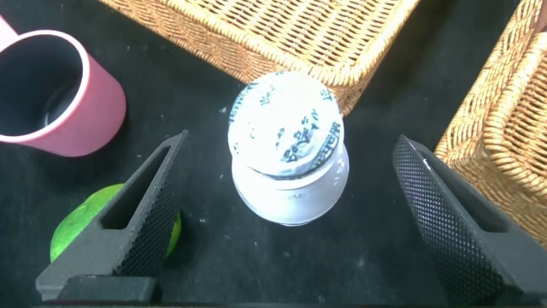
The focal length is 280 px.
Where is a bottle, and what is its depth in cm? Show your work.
Position in the image: (285, 131)
Edges: (232, 156), (343, 141)
Size in the image = sqrt((343 - 232)^2 + (156 - 141)^2) = 112 px
Real size ≈ 3.0 cm
Depth = focal length * real size / size in the image = 280 * 3.0 / 112 = 7.5 cm
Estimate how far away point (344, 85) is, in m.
0.16
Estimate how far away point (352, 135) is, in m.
0.22
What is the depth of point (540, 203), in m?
0.14
